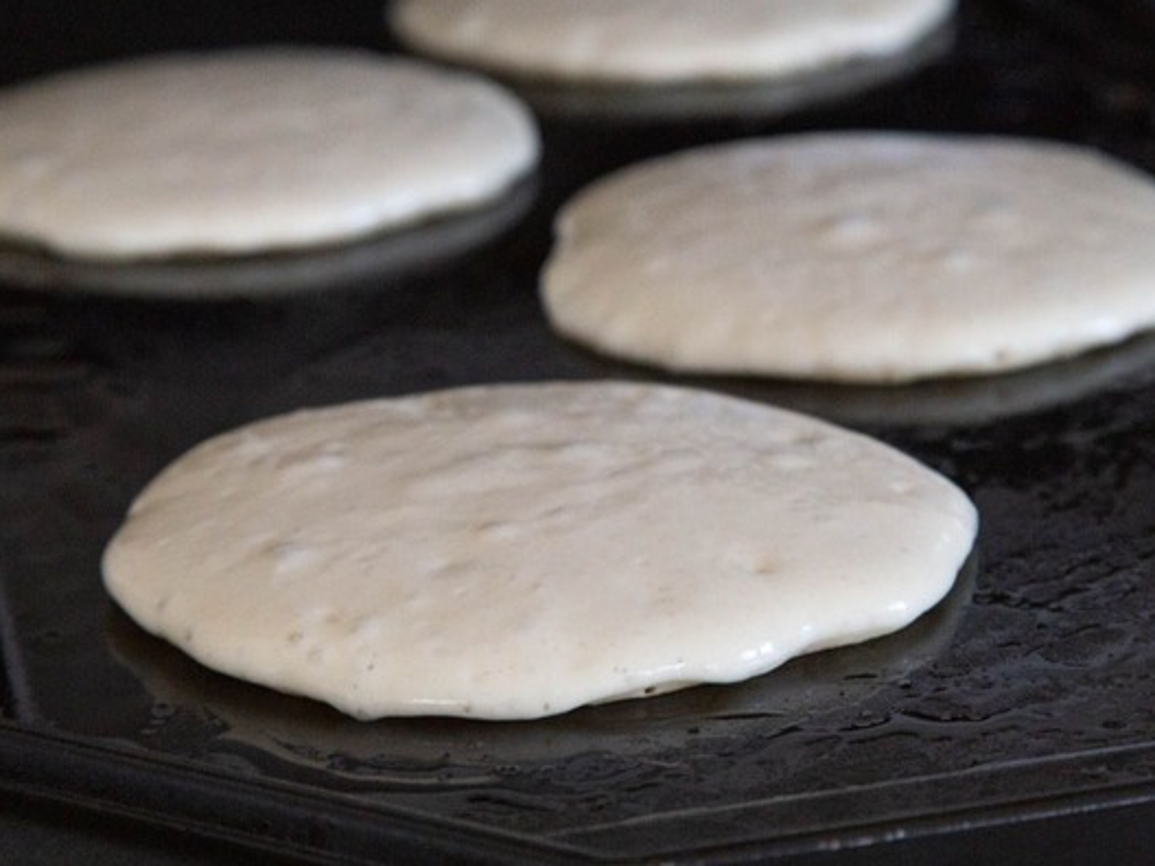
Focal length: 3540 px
I want to know how far the pancake seen at [530, 547] is from the camera. In m, please.
0.45 meters
Longest visible extent of the pancake seen at [530, 547], in m?
0.11 meters
